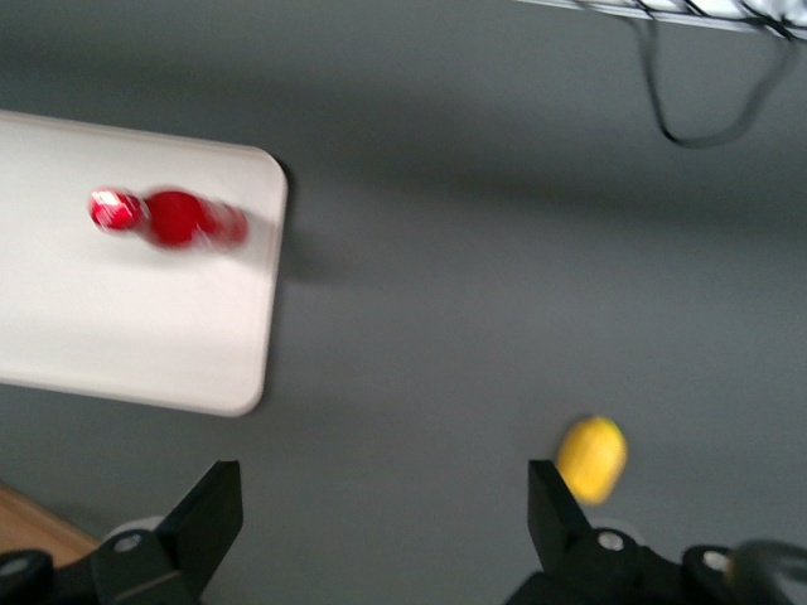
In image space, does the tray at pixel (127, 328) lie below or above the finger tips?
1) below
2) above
2

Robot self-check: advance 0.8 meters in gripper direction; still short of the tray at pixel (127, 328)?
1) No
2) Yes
1

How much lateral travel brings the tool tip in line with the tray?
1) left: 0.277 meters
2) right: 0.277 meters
1

